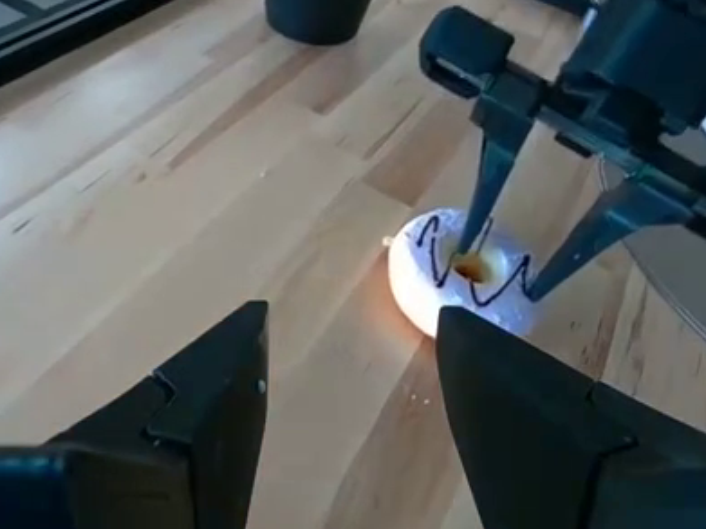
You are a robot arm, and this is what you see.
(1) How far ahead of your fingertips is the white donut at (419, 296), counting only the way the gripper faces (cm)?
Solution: 17.5 cm ahead.
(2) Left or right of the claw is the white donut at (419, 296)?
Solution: My answer: right.
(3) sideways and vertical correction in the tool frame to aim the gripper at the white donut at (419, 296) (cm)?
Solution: It's 4.4 cm right and 7.8 cm down in the gripper's frame.
